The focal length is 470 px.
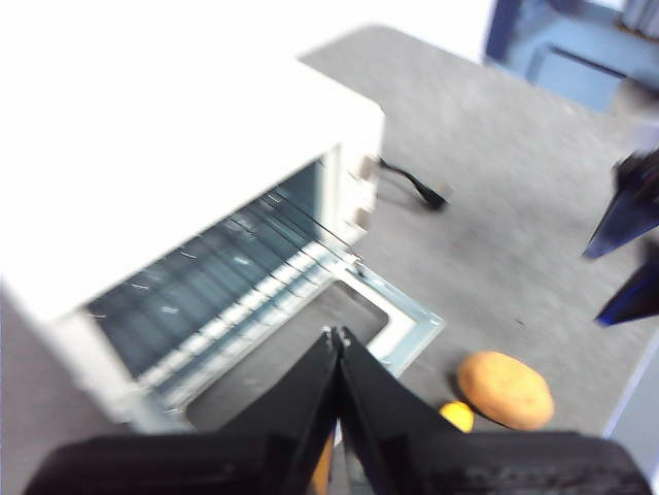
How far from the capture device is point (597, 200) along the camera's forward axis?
28.53 inches

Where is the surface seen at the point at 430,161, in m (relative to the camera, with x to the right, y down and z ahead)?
(0.156, -0.144, 0.777)

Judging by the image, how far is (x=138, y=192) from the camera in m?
0.393

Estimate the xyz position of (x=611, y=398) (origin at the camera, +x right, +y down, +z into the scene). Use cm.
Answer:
(29.8, 16.3, 51.0)

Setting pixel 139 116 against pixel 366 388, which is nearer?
pixel 366 388

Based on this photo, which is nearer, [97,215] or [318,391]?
[318,391]

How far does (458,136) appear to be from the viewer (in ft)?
2.705

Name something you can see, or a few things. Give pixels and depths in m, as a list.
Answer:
- potato (505,388): 0.453 m
- oven (206,154): 0.430 m

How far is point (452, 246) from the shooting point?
2.134ft

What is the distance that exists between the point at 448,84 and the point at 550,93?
20.0 centimetres

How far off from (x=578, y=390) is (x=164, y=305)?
0.466 meters

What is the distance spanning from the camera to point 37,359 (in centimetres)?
51.6

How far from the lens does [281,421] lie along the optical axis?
0.082 metres

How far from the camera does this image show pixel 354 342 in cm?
11.7

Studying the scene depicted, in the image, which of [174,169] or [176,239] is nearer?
[176,239]

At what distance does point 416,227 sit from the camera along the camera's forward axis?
2.207ft

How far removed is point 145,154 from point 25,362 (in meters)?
0.282
